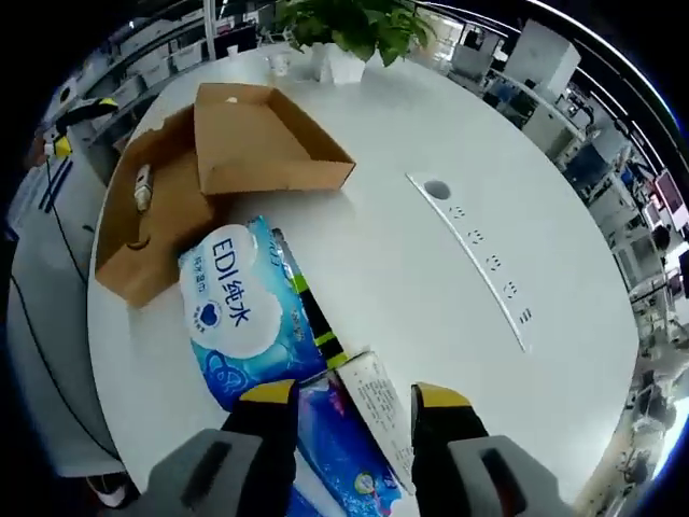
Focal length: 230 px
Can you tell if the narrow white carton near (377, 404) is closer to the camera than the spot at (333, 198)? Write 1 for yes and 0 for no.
1

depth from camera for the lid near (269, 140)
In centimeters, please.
25 cm

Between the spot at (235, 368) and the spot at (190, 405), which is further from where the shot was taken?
the spot at (190, 405)

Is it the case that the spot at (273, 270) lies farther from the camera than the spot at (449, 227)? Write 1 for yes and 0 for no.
0

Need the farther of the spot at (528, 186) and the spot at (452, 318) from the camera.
the spot at (528, 186)

